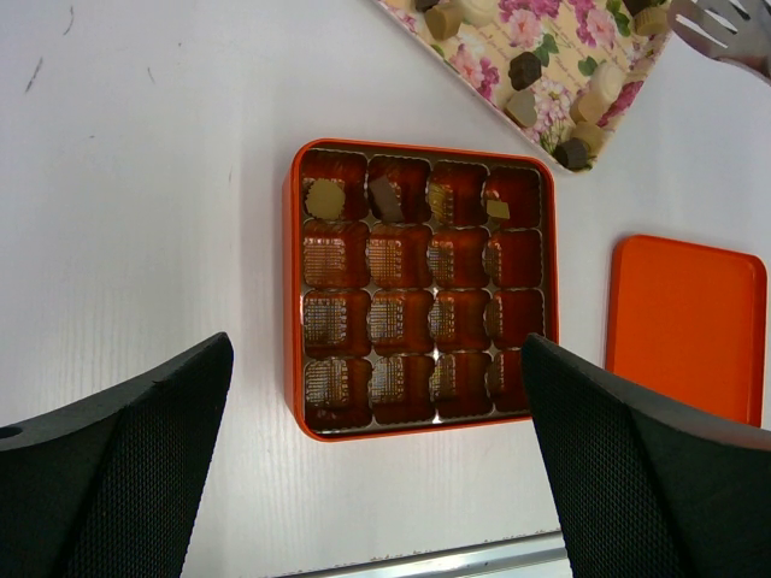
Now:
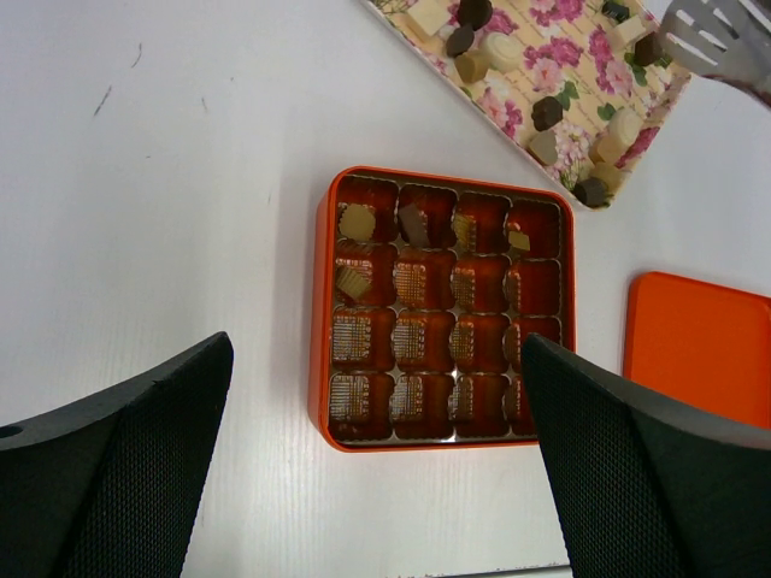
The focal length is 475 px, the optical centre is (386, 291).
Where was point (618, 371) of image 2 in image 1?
[603, 341]
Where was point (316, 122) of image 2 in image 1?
[276, 90]
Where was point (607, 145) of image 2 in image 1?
[589, 102]
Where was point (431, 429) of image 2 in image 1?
[413, 410]
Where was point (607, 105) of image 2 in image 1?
[589, 59]
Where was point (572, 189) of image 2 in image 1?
[553, 152]
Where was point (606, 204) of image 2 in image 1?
[588, 166]
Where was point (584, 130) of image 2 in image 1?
[565, 87]
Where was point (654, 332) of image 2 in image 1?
[639, 297]
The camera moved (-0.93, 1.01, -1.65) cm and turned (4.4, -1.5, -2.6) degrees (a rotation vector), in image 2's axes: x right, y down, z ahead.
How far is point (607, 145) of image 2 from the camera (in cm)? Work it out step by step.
Match in image 1: (589, 102)
Lens distortion: small
Corrected for the turn = (589, 102) rotated by (-4.4, 1.5, 2.6) degrees = (606, 151)
Disparity in y = 151 - 145 = 6 px, too small to triangulate
Estimated depth ~ 41.8 cm
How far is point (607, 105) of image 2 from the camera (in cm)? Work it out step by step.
Match in image 1: (589, 59)
Lens distortion: small
Corrected for the turn = (589, 59) rotated by (-4.4, 1.5, 2.6) degrees = (606, 110)
Disparity in y = 110 - 105 = 5 px, too small to triangulate
Estimated depth ~ 43.5 cm
